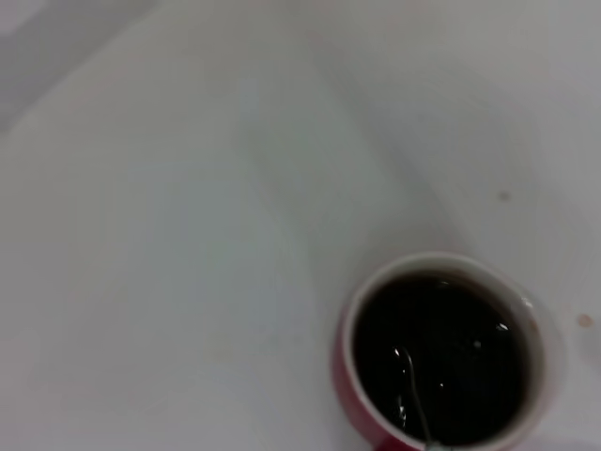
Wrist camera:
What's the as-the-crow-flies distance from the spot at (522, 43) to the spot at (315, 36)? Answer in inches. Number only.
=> 5.2
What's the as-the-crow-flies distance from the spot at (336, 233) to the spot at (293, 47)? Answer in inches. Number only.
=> 5.2
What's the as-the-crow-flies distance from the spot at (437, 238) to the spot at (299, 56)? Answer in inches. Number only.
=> 5.9
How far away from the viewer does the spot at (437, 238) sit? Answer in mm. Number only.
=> 323
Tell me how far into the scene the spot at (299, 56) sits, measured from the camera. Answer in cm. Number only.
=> 37.1
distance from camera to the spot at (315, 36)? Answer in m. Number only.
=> 0.375
